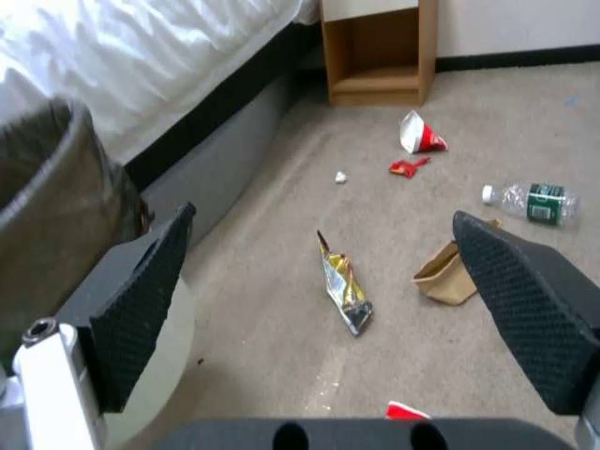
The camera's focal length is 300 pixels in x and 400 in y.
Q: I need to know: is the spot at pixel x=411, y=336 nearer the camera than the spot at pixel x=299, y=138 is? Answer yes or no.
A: yes
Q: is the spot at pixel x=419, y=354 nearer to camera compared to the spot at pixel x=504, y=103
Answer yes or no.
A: yes
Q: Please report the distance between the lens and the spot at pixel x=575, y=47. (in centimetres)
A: 110 centimetres
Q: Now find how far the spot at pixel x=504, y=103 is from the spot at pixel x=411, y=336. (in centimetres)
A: 85 centimetres
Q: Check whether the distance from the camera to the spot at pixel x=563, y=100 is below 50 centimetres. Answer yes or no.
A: no
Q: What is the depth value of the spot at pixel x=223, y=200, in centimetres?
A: 95 centimetres
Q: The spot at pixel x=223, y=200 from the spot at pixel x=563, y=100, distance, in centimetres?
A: 112 centimetres
